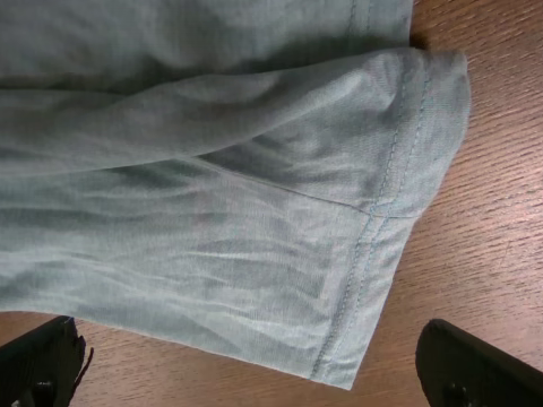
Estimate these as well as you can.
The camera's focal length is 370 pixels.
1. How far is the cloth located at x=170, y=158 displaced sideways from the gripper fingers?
Left: 1.4in
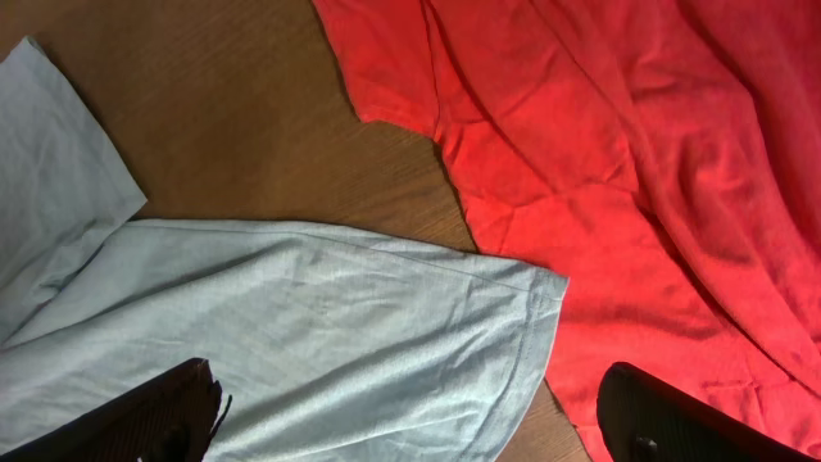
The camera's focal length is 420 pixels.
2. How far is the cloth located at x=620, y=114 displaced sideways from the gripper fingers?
Right: 5.7in
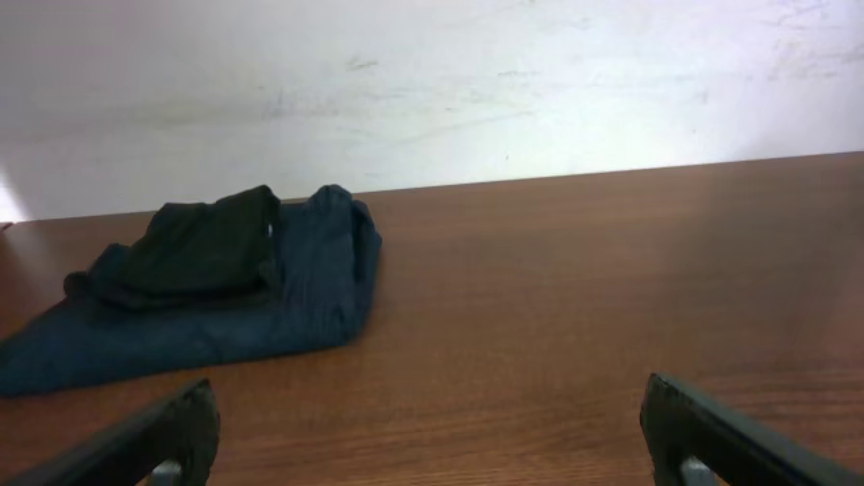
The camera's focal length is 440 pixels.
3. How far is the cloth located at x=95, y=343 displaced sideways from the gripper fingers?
Left: 9.9in
